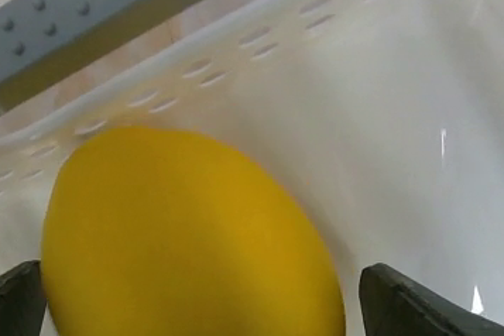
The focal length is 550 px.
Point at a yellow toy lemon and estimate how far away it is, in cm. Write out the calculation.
Pixel: (191, 285)
Edge pixels: (47, 293), (340, 293)
Size in pixels = 340 - 47 = 293 px
Actual size ~ 7.3 cm
Distance from the camera = focal length * actual size / size in pixels = 550 * 7.3 / 293 = 13.7 cm
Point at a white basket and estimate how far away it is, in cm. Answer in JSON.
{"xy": [439, 86], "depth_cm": 14.6}
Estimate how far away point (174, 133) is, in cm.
13.9
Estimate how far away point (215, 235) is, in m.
0.126
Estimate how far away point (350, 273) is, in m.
0.158
